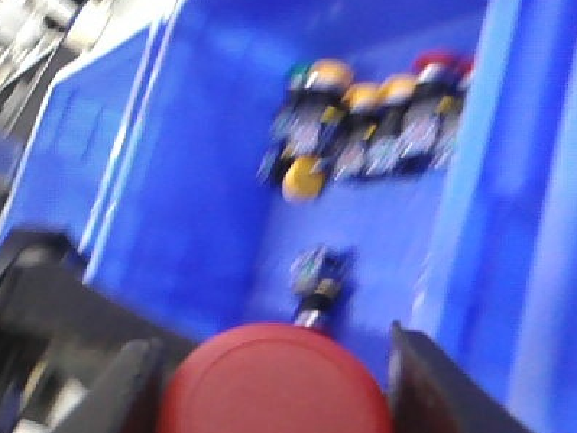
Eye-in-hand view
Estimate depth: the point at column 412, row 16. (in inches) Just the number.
23.3
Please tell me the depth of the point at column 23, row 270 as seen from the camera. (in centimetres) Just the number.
19.7
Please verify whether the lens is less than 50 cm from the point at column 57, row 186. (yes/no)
no
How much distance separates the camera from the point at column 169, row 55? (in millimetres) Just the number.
667
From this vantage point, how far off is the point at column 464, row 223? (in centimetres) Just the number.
28.4
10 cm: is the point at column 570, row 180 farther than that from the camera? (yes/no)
yes
